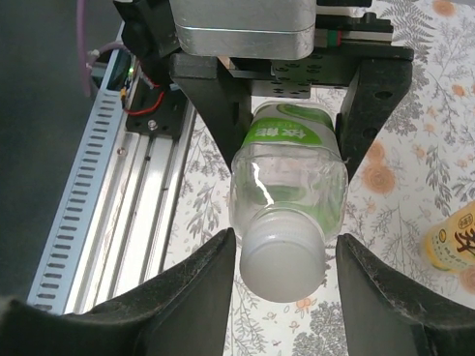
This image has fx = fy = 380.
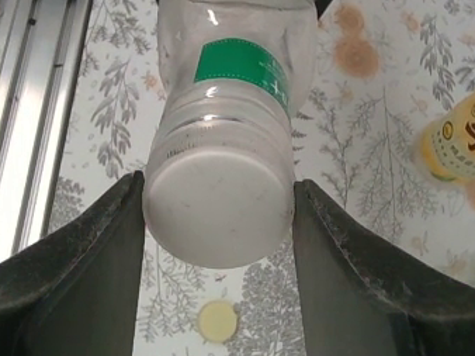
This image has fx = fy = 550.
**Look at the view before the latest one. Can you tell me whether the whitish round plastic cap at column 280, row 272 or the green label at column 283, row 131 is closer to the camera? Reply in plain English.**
Out of the whitish round plastic cap at column 280, row 272 and the green label at column 283, row 131, closest to the camera is the whitish round plastic cap.

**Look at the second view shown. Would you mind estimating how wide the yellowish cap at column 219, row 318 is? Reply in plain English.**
The yellowish cap at column 219, row 318 is roughly 29 millimetres across.

